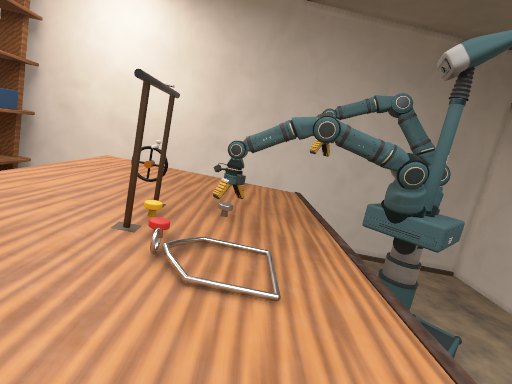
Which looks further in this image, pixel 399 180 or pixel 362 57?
pixel 362 57

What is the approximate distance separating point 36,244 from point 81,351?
38.9 centimetres

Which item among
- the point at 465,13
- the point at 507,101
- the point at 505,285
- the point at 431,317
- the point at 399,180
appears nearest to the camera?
the point at 399,180

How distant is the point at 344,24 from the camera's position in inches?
130.76

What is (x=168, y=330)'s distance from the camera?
51.3cm

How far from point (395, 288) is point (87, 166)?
5.338 ft

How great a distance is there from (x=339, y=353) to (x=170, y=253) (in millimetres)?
422

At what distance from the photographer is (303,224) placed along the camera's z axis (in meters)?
1.405

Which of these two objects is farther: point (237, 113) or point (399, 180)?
point (237, 113)

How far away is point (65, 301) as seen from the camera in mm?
532

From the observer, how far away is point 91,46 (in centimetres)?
328.5

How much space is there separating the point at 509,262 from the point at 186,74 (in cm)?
386.2

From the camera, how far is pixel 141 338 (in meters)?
0.482

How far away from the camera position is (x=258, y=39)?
3.322 metres

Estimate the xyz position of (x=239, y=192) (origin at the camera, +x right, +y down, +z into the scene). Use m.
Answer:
(-0.067, 0.002, 1.261)

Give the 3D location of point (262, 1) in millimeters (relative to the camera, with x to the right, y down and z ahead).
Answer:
(68, -1985, 3257)

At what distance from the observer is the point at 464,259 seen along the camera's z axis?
375.5cm

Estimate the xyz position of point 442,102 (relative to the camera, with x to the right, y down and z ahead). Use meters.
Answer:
(2.087, -1.002, 3.499)

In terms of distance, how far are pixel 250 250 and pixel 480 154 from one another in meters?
3.802

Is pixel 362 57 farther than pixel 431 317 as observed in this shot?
Yes

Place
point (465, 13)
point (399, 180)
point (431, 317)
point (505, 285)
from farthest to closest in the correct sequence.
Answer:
point (505, 285), point (465, 13), point (431, 317), point (399, 180)

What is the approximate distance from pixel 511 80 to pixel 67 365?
4.595 meters

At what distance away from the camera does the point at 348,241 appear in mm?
3760
